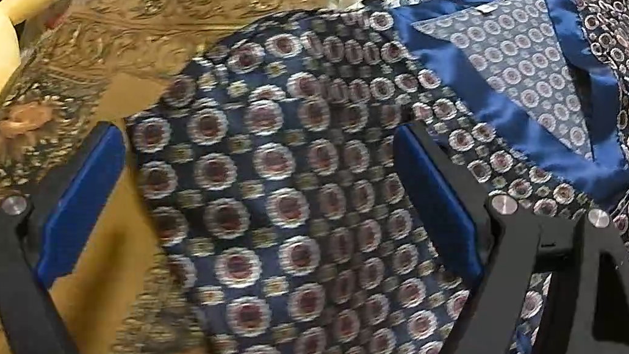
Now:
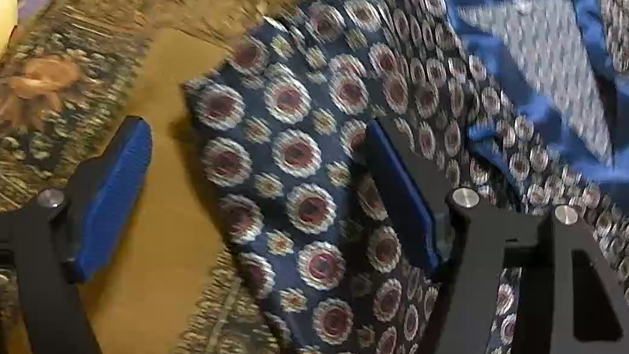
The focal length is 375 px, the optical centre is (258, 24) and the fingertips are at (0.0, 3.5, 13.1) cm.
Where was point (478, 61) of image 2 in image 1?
[429, 72]
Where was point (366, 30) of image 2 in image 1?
[286, 59]
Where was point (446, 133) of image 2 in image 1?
[383, 146]
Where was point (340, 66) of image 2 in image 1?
[257, 94]
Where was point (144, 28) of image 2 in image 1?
[104, 73]
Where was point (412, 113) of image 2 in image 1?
[336, 131]
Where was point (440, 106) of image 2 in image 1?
[371, 121]
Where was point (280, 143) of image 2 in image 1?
[202, 164]
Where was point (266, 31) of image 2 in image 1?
[195, 69]
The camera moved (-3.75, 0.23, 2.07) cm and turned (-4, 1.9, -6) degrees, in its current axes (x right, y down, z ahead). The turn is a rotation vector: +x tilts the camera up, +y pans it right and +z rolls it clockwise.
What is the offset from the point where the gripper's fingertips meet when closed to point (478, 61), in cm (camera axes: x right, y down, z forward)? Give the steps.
In image 1: (429, 72)
Lens distortion: too large to triangulate
Depth by eye ≈ 19.3 cm
Right of the camera ≈ 13.0 cm
Down from the camera ≈ 2.2 cm
Offset = (right, down, depth) - fingertips = (13.0, 2.2, 19.3) - (0.0, 3.5, 13.1) = (13.0, -1.3, 6.2) cm
Between the fingers? no
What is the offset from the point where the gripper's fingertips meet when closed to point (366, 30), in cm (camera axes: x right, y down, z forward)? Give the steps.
In image 1: (286, 59)
Lens distortion: small
Without the rotation = (286, 59) rotated by (4, -1.9, 6) degrees = (271, 35)
Parallax in x = 271 - 366 = -95 px
Pixels from centre = 271 - 258 = 13 px
Depth = (focal length × move right - pixels from centre × move ahead) / parallax = (375 × (-3.75) - 13 × 2.07) / (-95) = (-1406.25 - 26.91) / (-95) = -1433.16 / (-95) = 15.1 cm
Right of the camera = (x - centre x) × depth / focal length = (366 - 258) × 15.1 / 375 = 4.3 cm
Down from the camera = (y - centre y) × depth / focal length = (30 - 24) × 15.1 / 375 = 0.2 cm
Offset = (right, down, depth) - fingertips = (4.3, 0.2, 15.1) - (0.0, 3.5, 13.1) = (4.3, -3.3, 2.0) cm
Between the fingers? no
